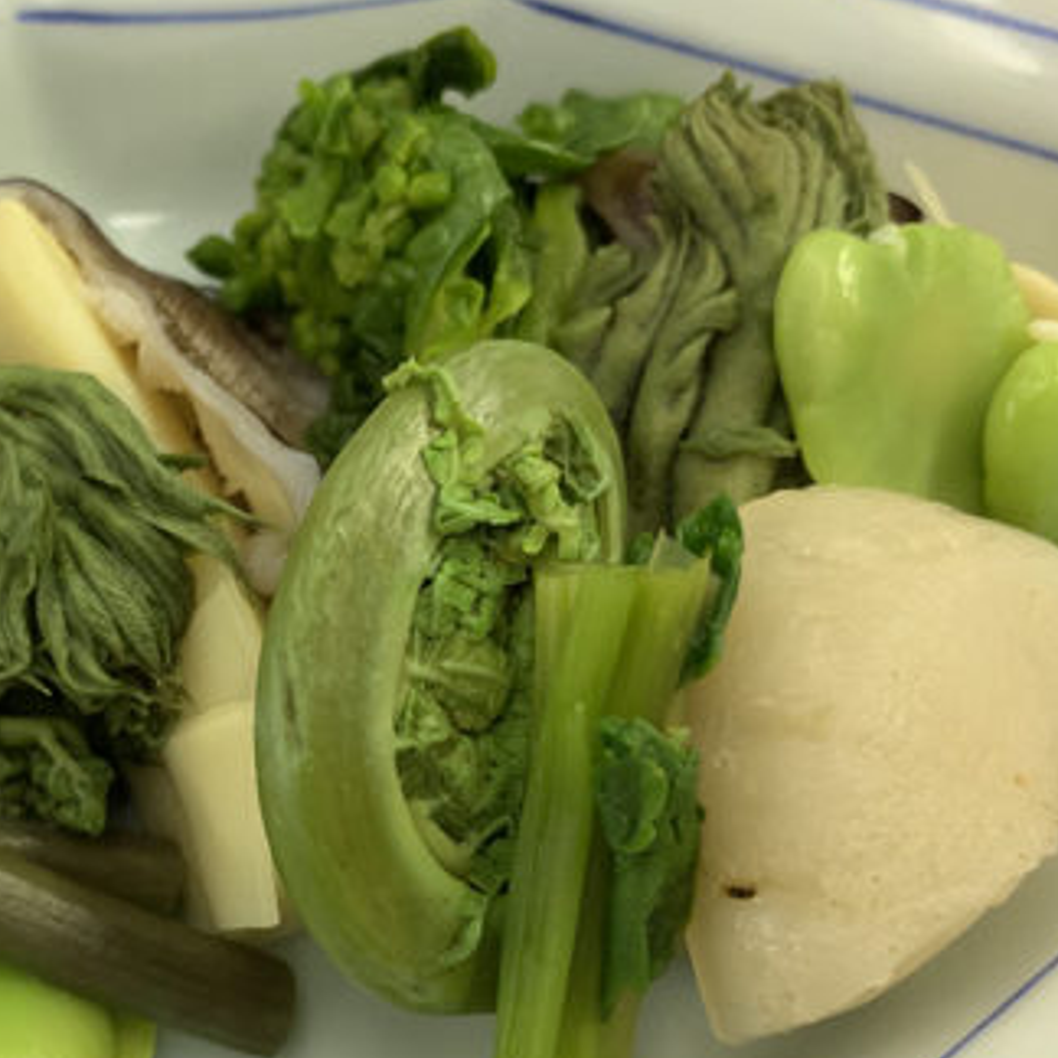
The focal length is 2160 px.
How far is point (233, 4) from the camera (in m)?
0.190
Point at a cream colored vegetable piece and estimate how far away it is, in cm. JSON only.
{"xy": [187, 413], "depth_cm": 16.7}
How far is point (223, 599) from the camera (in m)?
0.155
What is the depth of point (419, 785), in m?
0.135
